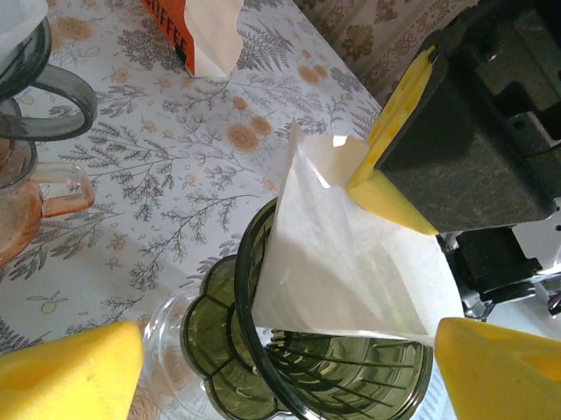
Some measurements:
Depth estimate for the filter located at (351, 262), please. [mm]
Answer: Roughly 132 millimeters from the viewpoint.
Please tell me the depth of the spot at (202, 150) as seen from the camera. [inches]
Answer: It's roughly 14.3 inches from the lens.
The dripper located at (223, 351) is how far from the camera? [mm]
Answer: Its depth is about 179 millimeters.
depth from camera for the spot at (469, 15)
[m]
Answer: 0.100 meters from the camera.
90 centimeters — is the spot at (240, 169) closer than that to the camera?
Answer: yep
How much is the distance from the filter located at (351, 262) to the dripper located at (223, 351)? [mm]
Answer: It comes to 92 millimeters.
